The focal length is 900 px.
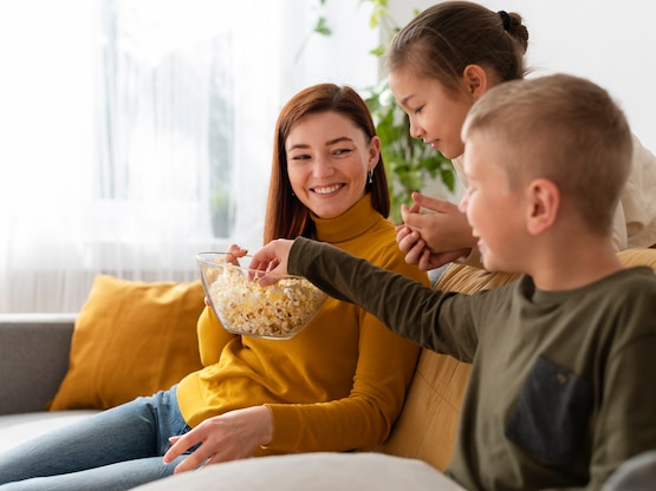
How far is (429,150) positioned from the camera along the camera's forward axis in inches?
147

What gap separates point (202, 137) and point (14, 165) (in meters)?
0.74

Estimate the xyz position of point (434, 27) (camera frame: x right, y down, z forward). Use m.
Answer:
(0.19, -0.39, 1.61)

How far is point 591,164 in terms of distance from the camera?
1027 millimetres

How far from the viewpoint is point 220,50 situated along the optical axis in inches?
146

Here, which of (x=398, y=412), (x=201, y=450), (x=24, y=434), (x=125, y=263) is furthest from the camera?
(x=125, y=263)

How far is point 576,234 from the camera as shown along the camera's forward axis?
106 cm

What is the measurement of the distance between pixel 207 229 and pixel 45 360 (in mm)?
1299

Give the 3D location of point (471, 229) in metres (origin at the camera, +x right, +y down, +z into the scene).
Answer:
(0.24, -0.03, 1.52)

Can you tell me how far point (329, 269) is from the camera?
1.49 metres

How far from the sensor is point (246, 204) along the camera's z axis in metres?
3.77

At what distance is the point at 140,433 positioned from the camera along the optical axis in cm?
181

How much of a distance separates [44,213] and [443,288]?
219cm

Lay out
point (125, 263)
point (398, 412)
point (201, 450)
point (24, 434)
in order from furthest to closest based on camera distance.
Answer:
point (125, 263) > point (24, 434) > point (398, 412) > point (201, 450)

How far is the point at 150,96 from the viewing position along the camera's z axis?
3.62 m

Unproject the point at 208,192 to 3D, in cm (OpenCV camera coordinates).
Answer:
(-50, -22, 373)

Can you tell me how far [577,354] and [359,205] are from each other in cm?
89

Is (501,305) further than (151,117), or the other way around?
(151,117)

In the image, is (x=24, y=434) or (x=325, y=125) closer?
(x=325, y=125)

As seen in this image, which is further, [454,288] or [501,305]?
[454,288]

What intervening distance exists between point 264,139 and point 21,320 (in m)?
1.52

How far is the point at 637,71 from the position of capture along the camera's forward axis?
2.48 metres

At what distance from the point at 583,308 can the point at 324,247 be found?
1.86ft
